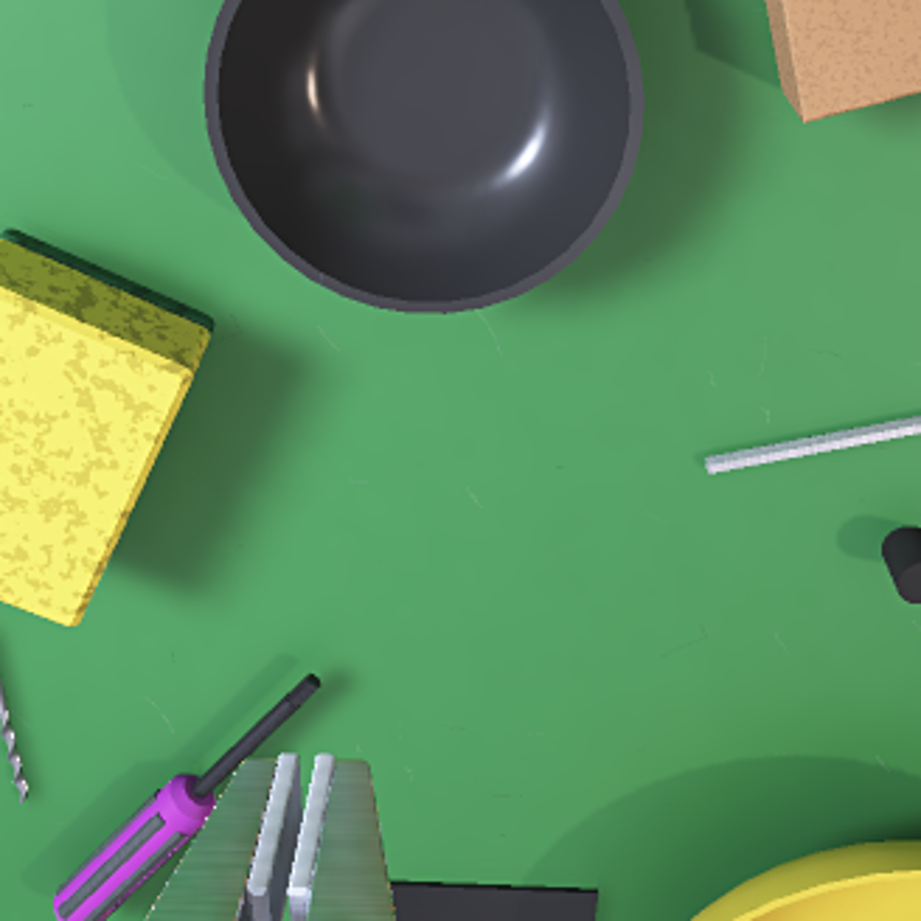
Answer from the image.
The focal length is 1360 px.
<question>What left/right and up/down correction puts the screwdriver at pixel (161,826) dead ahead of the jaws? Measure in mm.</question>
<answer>94 to the left, 215 down</answer>
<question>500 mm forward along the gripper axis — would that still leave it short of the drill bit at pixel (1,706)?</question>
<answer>no</answer>
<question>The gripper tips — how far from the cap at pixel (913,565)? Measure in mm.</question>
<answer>282</answer>
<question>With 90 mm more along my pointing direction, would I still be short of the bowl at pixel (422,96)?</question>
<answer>yes</answer>
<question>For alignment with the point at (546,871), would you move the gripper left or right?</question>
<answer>right</answer>
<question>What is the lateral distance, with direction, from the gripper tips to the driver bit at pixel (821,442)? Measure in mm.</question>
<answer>96 to the right</answer>
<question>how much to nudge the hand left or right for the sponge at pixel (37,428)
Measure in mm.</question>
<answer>100 to the left</answer>
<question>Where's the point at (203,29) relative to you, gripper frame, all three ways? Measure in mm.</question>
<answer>57 to the left, 19 up, 231 forward</answer>
